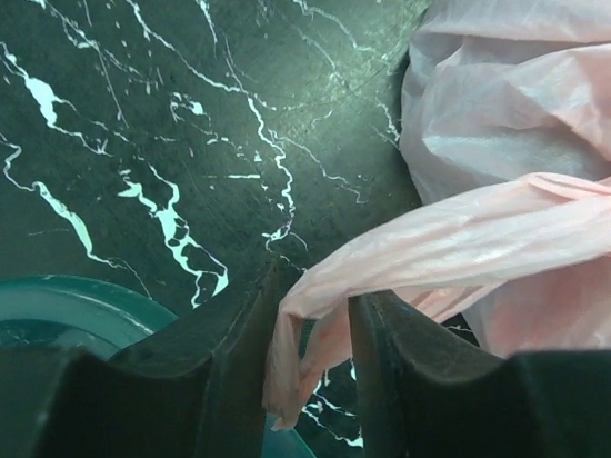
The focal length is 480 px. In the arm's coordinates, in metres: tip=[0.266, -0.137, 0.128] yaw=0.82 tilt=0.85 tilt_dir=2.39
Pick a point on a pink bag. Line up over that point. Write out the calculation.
Pink bag: pixel (602, 53)
Going straight down, the gripper lands at: (310, 268)
Error right in the image ≈ 0.090 m
Error up in the image ≈ 0.066 m
Image right, in the arm's axes = (cos(yaw), sin(yaw)) = (cos(0.82), sin(0.82)) = (0.682, 0.731)
Image up, in the arm's axes = (-sin(yaw), cos(yaw)) = (-0.731, 0.682)
Move = error right × image right + error up × image up = 0.090 × (0.682, 0.731) + 0.066 × (-0.731, 0.682) = (0.013, 0.111) m
Target = tip + move = (0.266, -0.137) + (0.013, 0.111) = (0.279, -0.026) m
Length of the move = √(0.013² + 0.111²) = 0.112 m
Lined up already (within 0.02 m)? 0.112 ≥ 0.02, so no
